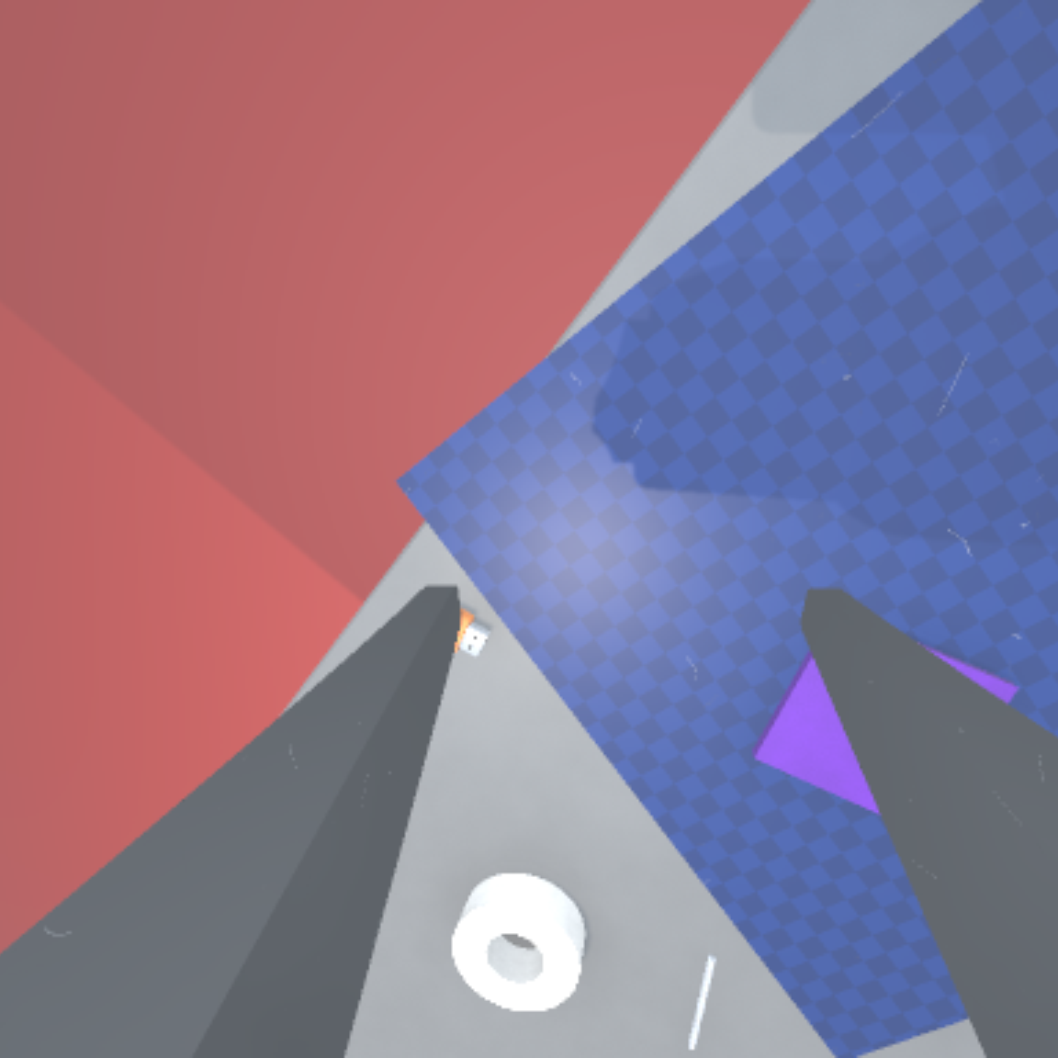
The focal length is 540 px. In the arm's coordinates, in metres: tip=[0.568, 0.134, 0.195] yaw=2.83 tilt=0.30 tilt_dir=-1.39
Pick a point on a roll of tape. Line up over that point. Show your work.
Roll of tape: pixel (513, 962)
Where the gripper would land: (649, 510)
Offset right in the image ≈ -0.066 m
Offset up in the image ≈ -0.253 m
Image right, in the arm's axes = (cos(yaw), sin(yaw)) = (cos(2.83), sin(2.83)) = (-0.952, 0.307)
Image up, in the arm's axes = (-sin(yaw), cos(yaw)) = (-0.307, -0.952)
Move = offset right · image right + offset up · image up = -0.066 · (-0.952, 0.307) + (-0.253) · (-0.307, -0.952) = (0.141, 0.221) m
New position = tip + move = (0.568, 0.134) + (0.141, 0.221) = (0.709, 0.355) m
Distance to move = √(0.141² + 0.221²) = 0.262 m
Lined up before moving (within 0.02 m)? 0.262 ≥ 0.02, so no
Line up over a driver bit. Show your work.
Driver bit: pixel (701, 1001)
Where the gripper would land: (649, 510)
Offset right in the image ≈ 0.037 m
Offset up in the image ≈ -0.267 m
Image right, in the arm's axes = (cos(yaw), sin(yaw)) = (cos(2.83), sin(2.83)) = (-0.952, 0.307)
Image up, in the arm's axes = (-sin(yaw), cos(yaw)) = (-0.307, -0.952)
Move = offset right · image right + offset up · image up = 0.037 · (-0.952, 0.307) + (-0.267) · (-0.307, -0.952) = (0.047, 0.266) m
New position = tip + move = (0.568, 0.134) + (0.047, 0.266) = (0.615, 0.400) m
Distance to move = √(0.047² + 0.266²) = 0.270 m
Lined up before moving (within 0.02 m)? 0.270 ≥ 0.02, so no
